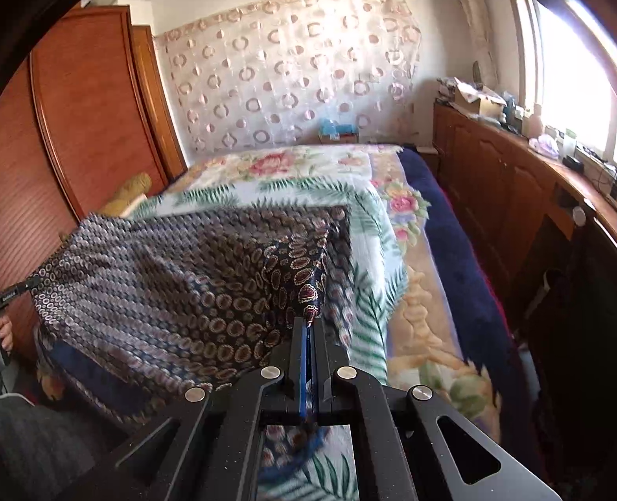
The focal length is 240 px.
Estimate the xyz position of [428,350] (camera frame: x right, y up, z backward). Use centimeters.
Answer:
(23.1, -18.9, -40.0)

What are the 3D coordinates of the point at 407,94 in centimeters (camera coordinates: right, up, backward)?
(76.3, 122.0, -149.2)

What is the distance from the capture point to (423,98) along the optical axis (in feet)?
4.891

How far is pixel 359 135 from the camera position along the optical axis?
70.69 inches

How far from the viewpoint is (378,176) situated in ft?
3.208

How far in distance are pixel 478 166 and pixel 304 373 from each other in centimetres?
149.5

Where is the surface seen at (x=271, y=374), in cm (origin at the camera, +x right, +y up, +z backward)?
(-1.2, -3.9, -6.9)

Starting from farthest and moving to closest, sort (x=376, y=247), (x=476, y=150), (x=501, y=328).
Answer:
1. (x=476, y=150)
2. (x=501, y=328)
3. (x=376, y=247)

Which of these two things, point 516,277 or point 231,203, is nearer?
point 231,203

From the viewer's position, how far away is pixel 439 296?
49.1cm

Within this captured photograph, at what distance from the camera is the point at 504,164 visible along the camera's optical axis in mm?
823

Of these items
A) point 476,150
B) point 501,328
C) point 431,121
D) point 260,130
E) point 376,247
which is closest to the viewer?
point 376,247

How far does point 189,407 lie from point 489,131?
56.79 inches

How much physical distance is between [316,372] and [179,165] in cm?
245.3

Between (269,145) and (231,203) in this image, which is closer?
(231,203)

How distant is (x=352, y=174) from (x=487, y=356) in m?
0.872

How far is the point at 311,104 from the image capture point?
67.03 inches

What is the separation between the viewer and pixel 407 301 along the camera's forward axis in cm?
49.8

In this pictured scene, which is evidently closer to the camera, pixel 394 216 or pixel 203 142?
pixel 394 216

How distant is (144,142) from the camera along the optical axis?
1063mm

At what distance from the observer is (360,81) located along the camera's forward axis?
1506 millimetres

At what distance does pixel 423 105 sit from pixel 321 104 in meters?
0.822

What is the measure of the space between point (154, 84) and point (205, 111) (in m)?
0.597
